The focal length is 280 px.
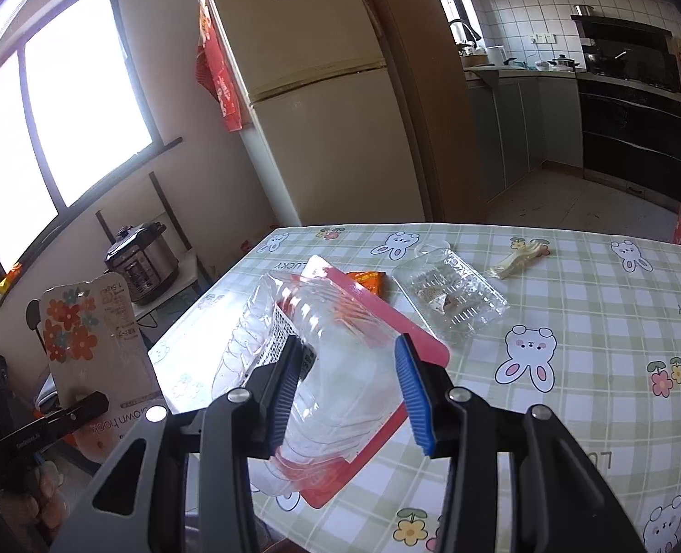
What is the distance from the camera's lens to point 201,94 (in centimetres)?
98.6

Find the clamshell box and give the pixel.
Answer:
[344,374]

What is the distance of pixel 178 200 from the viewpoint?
1144mm

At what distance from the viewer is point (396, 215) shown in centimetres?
99.1

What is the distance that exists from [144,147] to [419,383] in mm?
1601

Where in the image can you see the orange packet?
[369, 282]

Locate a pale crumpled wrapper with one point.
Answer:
(518, 259)

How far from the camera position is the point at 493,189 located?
133.9cm

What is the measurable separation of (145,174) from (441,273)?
1.301 meters

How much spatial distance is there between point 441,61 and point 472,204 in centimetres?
62.7

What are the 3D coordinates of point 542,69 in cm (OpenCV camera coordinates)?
(148.5, -153.4, 123.0)

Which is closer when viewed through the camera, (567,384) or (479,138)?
(567,384)

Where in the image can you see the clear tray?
[449, 291]

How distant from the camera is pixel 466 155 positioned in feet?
3.259

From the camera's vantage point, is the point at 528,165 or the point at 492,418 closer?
the point at 492,418

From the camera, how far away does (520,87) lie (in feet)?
3.795

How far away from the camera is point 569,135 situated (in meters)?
1.296

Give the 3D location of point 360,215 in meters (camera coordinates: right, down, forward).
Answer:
(0.067, -0.201, 0.921)

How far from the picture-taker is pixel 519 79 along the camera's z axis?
1.121 metres

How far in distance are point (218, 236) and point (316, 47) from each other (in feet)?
3.275

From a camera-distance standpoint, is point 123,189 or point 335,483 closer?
point 335,483

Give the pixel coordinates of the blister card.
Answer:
(93, 337)
